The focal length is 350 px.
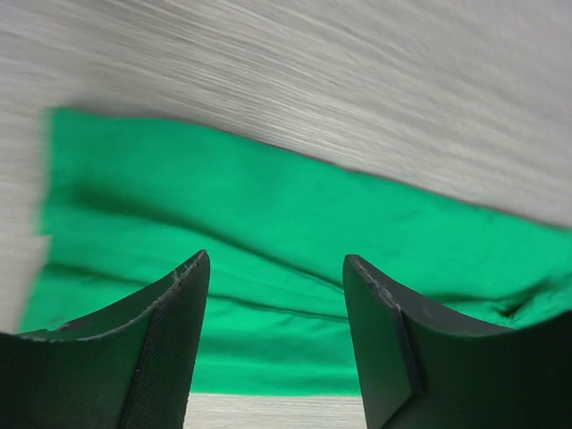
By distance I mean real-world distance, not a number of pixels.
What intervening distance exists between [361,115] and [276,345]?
193 millimetres

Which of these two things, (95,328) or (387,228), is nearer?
(95,328)

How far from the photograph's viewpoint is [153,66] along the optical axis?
21.3 cm

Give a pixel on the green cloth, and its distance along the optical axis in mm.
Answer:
[294, 258], 274 mm

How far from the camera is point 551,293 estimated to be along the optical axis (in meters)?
0.361

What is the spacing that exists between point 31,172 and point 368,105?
0.741 feet

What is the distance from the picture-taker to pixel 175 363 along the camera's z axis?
0.099 m

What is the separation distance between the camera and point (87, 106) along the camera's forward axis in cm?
21.0

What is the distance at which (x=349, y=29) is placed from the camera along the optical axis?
0.768 ft

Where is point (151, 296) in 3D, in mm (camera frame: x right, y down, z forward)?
(-37, 22, 95)

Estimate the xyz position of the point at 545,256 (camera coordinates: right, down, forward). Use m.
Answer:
(0.254, 0.039, 0.340)

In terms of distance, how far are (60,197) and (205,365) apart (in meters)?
0.165

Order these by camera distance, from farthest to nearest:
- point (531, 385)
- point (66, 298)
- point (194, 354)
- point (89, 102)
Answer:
point (66, 298), point (89, 102), point (194, 354), point (531, 385)

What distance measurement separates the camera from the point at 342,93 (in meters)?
0.246

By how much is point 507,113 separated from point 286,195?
0.195m

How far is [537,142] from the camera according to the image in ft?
0.987

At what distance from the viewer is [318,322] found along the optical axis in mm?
293

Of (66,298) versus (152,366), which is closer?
(152,366)
